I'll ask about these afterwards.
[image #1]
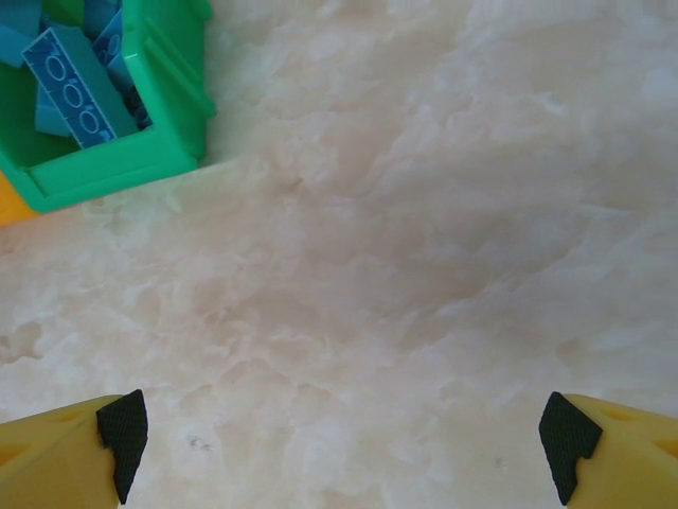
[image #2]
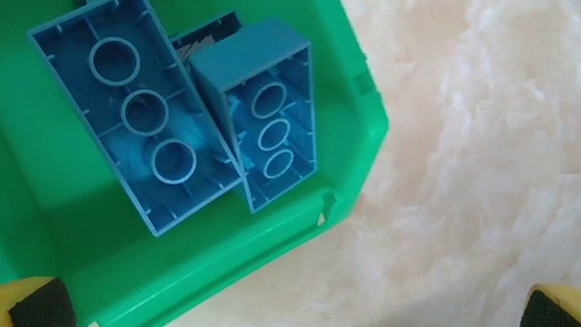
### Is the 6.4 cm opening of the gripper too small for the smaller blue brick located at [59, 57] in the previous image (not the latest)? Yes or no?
no

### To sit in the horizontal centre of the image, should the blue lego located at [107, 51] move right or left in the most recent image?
right

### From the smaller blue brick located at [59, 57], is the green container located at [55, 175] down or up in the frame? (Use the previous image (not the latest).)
down

